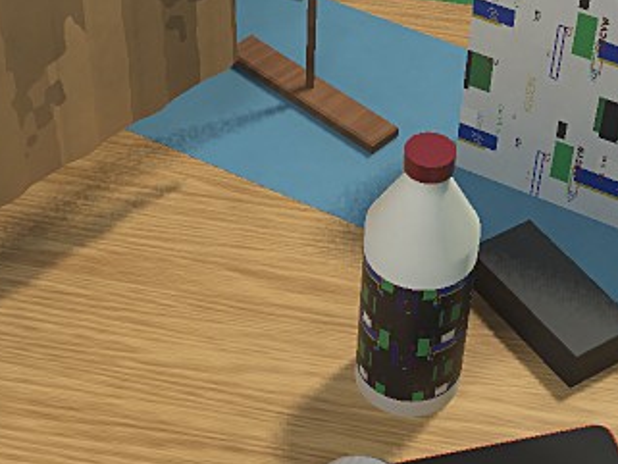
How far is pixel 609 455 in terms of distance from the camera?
3.270 feet

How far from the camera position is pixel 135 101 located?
3.501ft

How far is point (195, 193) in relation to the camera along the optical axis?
45.97 inches

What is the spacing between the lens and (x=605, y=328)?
104.0cm

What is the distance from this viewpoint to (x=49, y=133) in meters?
1.019

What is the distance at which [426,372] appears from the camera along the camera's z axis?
99.6 centimetres
